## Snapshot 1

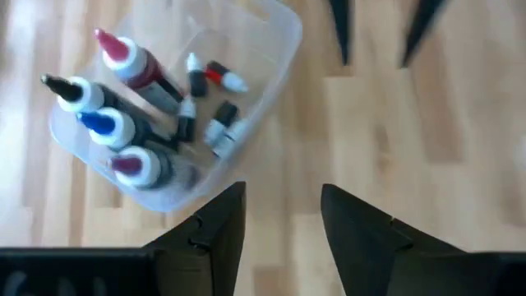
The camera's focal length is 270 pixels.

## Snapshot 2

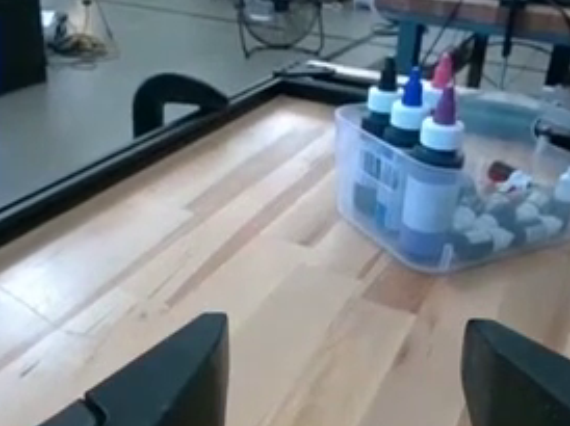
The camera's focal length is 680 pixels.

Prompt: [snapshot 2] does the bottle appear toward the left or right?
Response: right

